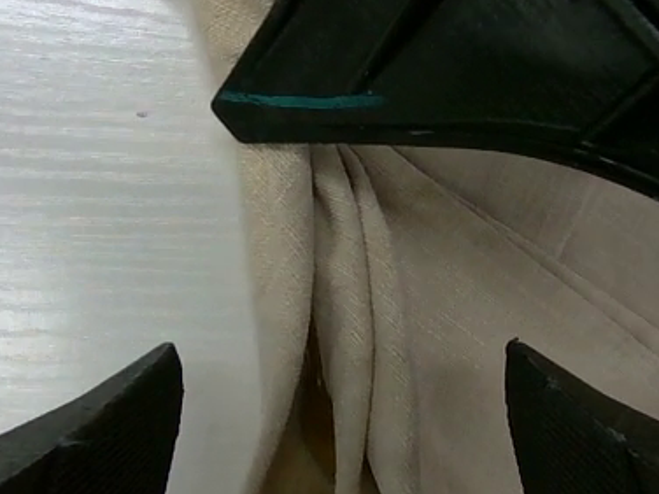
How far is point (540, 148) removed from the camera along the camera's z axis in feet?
0.38

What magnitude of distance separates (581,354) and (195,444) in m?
0.12

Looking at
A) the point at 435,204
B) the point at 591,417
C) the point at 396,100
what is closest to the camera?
the point at 591,417

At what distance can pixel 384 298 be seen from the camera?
0.574 feet

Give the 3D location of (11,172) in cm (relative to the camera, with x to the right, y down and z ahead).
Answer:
(-7.6, -1.8, 16.6)

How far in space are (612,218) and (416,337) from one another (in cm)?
6.9

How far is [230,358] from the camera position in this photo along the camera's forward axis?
180mm

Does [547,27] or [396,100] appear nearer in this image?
[547,27]

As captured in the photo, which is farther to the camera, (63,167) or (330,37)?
(63,167)

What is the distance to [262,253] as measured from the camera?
0.17m

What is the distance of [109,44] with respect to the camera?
6.66 inches

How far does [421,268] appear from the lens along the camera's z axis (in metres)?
0.19

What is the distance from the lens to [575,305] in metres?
0.20

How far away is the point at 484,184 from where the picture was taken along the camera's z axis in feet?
0.63

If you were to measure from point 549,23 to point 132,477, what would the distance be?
0.10 meters

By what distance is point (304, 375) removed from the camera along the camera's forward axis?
179 millimetres

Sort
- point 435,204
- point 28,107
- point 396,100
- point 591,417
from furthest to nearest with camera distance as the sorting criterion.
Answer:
point 435,204 → point 28,107 → point 396,100 → point 591,417

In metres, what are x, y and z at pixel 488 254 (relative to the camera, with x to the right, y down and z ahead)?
(0.045, 0.002, 0.195)

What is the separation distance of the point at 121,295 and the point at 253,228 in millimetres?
37

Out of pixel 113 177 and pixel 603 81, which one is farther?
pixel 113 177

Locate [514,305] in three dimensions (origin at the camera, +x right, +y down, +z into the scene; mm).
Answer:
(54, 17, 198)

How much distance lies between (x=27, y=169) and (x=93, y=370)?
0.05 metres

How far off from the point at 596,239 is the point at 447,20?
105 mm
